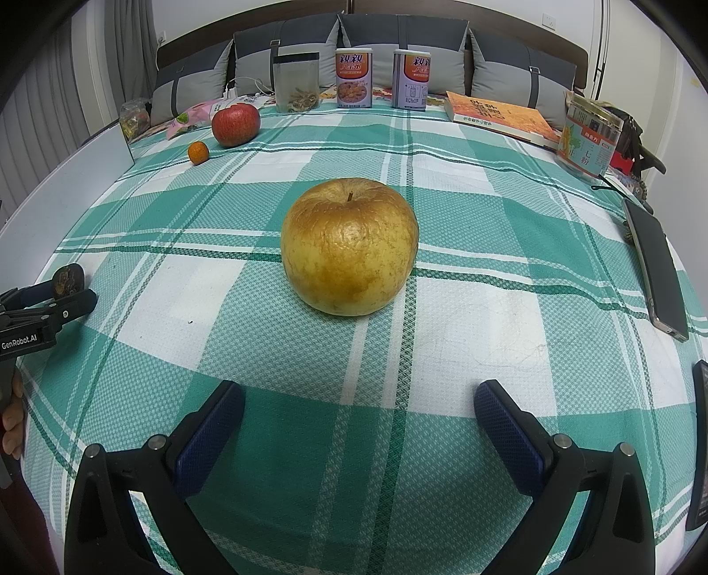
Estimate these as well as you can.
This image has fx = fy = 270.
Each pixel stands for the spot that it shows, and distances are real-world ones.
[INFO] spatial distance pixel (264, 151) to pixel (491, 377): 316 mm
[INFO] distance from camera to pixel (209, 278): 151 mm
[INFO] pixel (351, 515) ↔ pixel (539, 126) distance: 587 mm
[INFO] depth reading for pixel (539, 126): 337 mm
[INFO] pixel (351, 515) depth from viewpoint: 80 mm
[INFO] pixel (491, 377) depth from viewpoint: 112 mm
